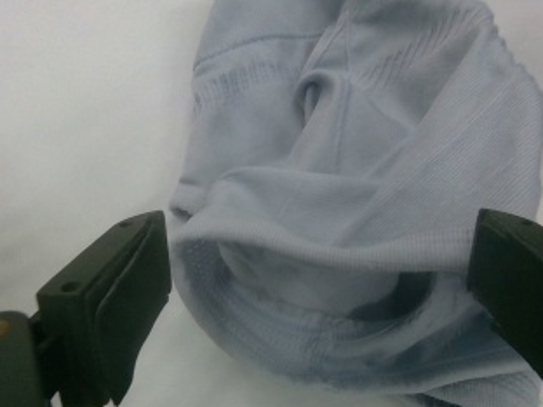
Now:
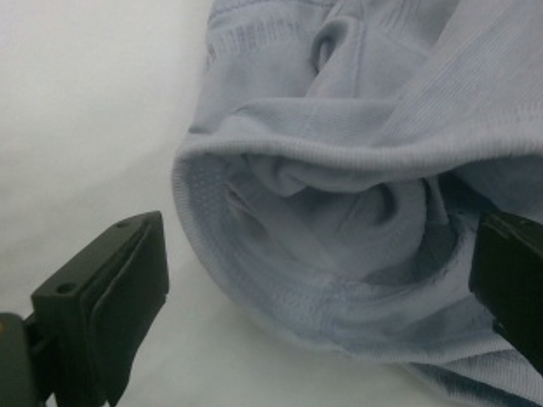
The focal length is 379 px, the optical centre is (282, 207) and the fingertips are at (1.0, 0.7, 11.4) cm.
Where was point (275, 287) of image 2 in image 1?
[268, 331]
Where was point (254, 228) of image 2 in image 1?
[245, 277]
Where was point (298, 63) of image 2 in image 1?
[282, 105]
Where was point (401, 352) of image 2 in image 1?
[382, 384]
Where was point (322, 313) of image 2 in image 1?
[311, 352]
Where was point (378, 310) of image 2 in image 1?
[362, 346]
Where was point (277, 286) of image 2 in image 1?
[269, 329]
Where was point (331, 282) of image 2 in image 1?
[318, 321]
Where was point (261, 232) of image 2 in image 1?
[252, 277]
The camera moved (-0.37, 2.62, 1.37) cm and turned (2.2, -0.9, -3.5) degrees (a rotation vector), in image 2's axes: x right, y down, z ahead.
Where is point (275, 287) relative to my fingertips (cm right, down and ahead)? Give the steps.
In image 1: (268, 331)
Lens distortion: small
Without the rotation = (268, 331) rotated by (-2.2, 0.9, 3.5) degrees = (266, 346)
Parallax in y = 346 − 287 = 59 px
Pixels from centre = 346 − 207 = 139 px
Depth = (focal length × move down − pixels from centre × move ahead) ÷ parallax = (379 × 2.62 − 139 × 1.37) ÷ 59 = (992.98 − 190.43) ÷ 59 = 802.55 ÷ 59 = 13.6 cm
Right of the camera = (x − centre x) × depth ÷ focal length = (275 − 282) × 13.6 ÷ 379 = -0.3 cm
Down from the camera = (y − centre y) × depth ÷ focal length = (287 − 207) × 13.6 ÷ 379 = 2.9 cm
From the fingertips = (right, down, depth) − fingertips = (-0.3, 2.9, 13.6) − (1.0, 0.7, 11.4) = (-1.3, 2.2, 2.2) cm
Between the fingers? no
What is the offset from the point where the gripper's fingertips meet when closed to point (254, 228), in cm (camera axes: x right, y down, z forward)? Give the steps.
In image 1: (245, 277)
Lens distortion: small
Without the rotation = (245, 277) rotated by (-2.2, 0.9, 3.5) degrees = (246, 290)
Parallax in y = 290 − 228 = 62 px
Pixels from centre = 290 − 207 = 83 px
Depth = (focal length × move down − pixels from centre × move ahead) ÷ parallax = (379 × 2.62 − 83 × 1.37) ÷ 62 = (992.98 − 113.71) ÷ 62 = 879.27 ÷ 62 = 14.2 cm
Right of the camera = (x − centre x) × depth ÷ focal length = (254 − 282) × 14.2 ÷ 379 = -1.0 cm
Down from the camera = (y − centre y) × depth ÷ focal length = (228 − 207) × 14.2 ÷ 379 = 0.8 cm
From the fingertips = (right, down, depth) − fingertips = (-1.0, 0.8, 14.2) − (1.0, 0.7, 11.4) = (-2.0, 0.1, 2.8) cm
Between the fingers? no
